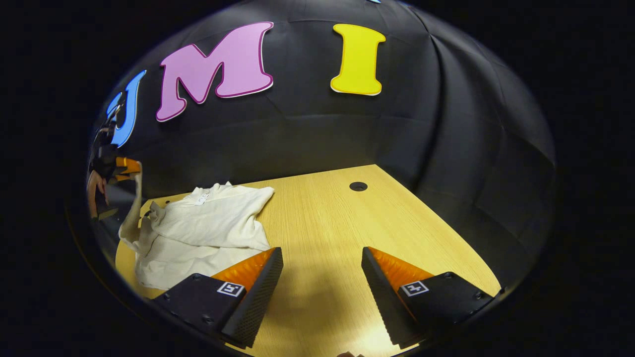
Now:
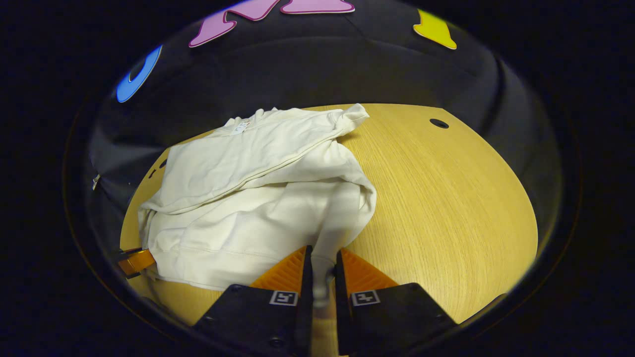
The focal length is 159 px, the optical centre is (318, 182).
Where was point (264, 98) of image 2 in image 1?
[219, 173]
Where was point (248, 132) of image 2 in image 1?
[206, 204]
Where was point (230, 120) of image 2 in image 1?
[196, 189]
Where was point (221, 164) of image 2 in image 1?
[187, 227]
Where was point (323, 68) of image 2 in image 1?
[256, 150]
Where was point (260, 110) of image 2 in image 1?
[216, 184]
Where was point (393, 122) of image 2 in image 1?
[311, 193]
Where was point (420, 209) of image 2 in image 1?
[299, 268]
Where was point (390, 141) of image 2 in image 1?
[298, 213]
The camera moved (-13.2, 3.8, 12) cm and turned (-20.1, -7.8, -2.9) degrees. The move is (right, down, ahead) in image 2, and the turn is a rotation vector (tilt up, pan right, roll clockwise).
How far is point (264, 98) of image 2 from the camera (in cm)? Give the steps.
Same point in image 1: (219, 173)
Lens distortion: too large to triangulate
Depth ≈ 35.4 cm
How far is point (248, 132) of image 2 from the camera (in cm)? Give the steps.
Same point in image 1: (206, 204)
Lens distortion: too large to triangulate
Depth ≈ 32.5 cm
